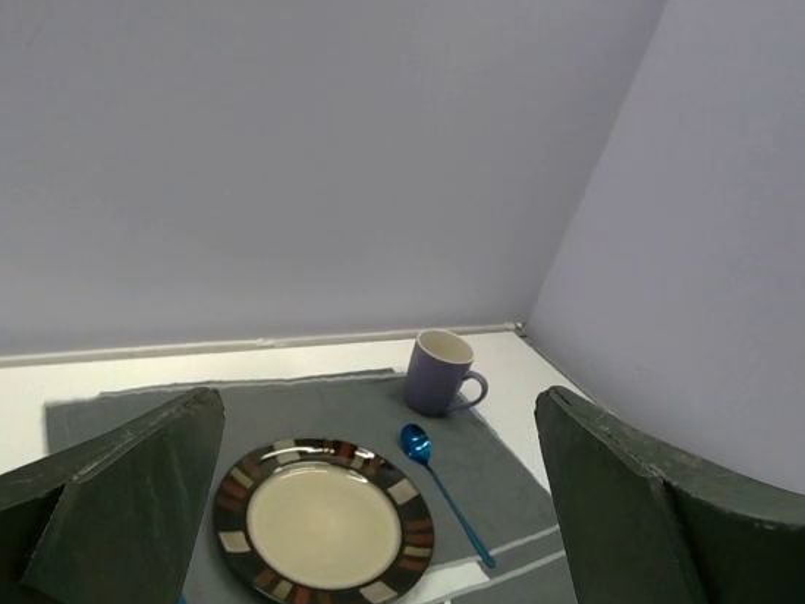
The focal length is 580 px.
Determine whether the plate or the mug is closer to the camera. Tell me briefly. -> The plate, by the look of it.
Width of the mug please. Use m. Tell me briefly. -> Probably around 0.099 m.
